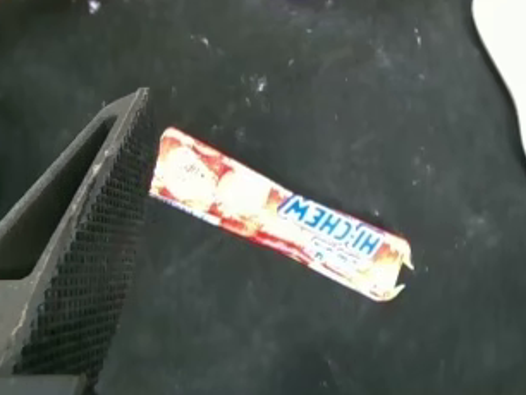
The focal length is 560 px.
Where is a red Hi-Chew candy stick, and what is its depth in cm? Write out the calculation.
Pixel: (203, 182)
Opposite edges: (266, 245), (292, 192)
Size in pixels = sqrt((292 - 266)^2 + (245 - 192)^2) = 59 px
Physical size ≈ 2.7 cm
Distance = focal length * physical size / size in pixels = 560 * 2.7 / 59 = 25.6 cm
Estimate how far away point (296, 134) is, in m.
0.282
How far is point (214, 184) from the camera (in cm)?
24.4
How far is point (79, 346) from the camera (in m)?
0.077
